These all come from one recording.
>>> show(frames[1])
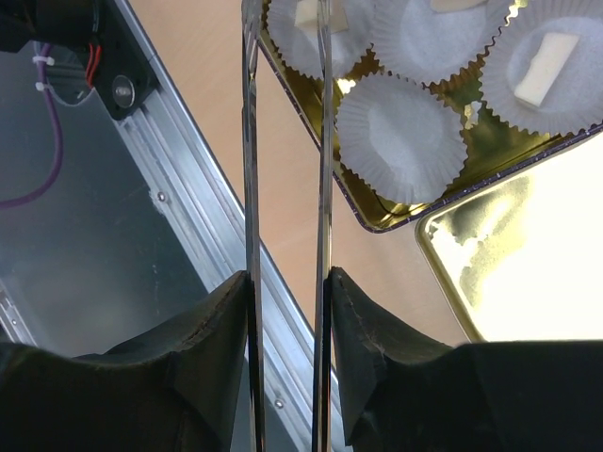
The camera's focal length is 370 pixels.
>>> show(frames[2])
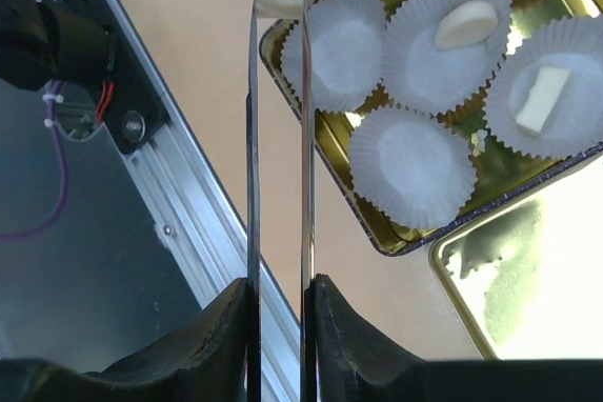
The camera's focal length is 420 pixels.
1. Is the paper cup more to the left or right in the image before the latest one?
right
